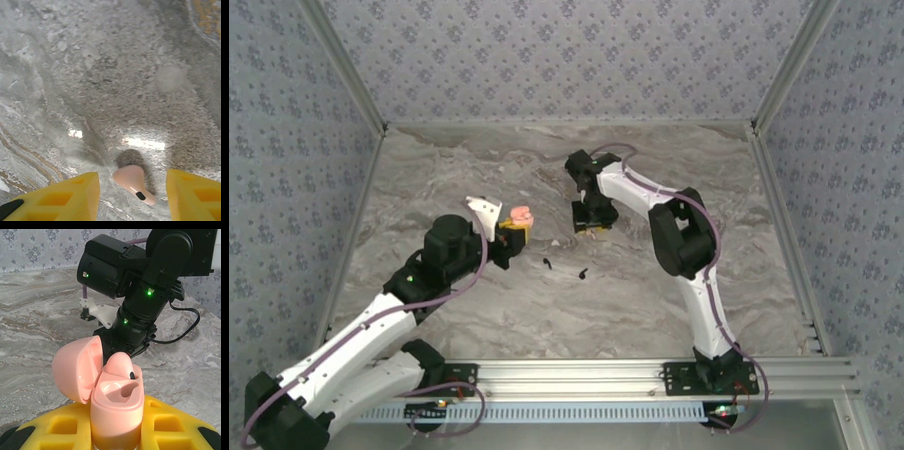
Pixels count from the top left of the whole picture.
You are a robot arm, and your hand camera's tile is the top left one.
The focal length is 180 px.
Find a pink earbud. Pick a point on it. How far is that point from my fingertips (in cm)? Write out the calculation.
Where the fingertips would meet: at (132, 178), depth ≈ 9.3 cm
Pink earbud: at (130, 177), depth ≈ 9.4 cm
Forward = object depth - fingertip depth = 9.4 - 9.3 = 0.1 cm
Right of the fingertips ≈ -0.1 cm
Down from the fingertips ≈ 0.0 cm
Distance = √(forward² + right² + down²) = √(0.1² + (-0.1)² + 0.0²) = 0.1 cm
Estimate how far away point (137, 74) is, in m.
0.08
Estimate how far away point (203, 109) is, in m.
0.08
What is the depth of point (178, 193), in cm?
7.1
